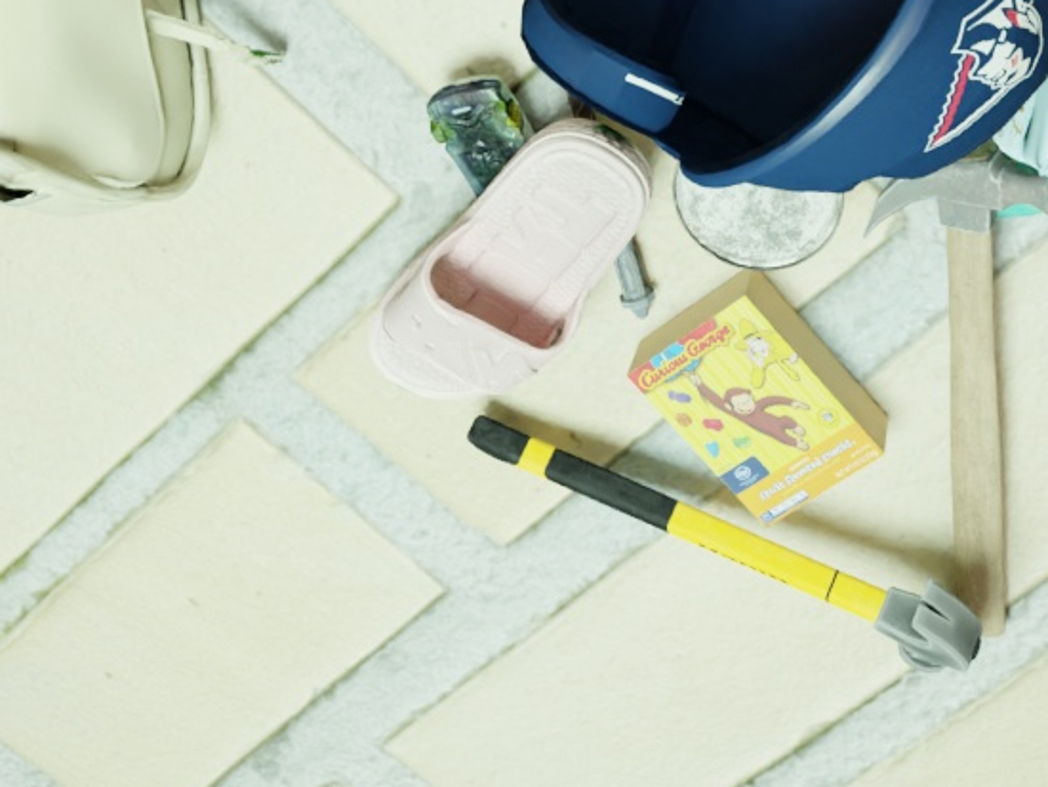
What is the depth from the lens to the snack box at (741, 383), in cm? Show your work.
Opposite edges: (685, 309), (836, 483)
Real size parallel to the image plane ≈ 13.3 cm
Size in pixels = √((836 - 685)² + (483 - 309)²) = 230 px
Focal length ≈ 1750 px
Depth = focal length · real size / size in pixels = 1750 · 13.3 / 230 = 101.2 cm
